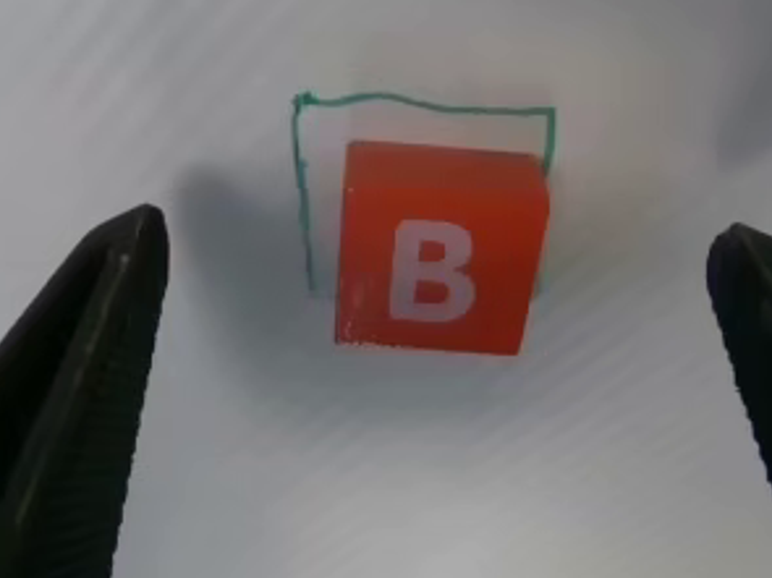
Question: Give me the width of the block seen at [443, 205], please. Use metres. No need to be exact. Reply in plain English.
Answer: Width-wise, the block seen at [443, 205] comes in at 0.03 metres.

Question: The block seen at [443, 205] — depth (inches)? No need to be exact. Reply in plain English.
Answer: The estimated depth of the block seen at [443, 205] from the camera is 5 inches.

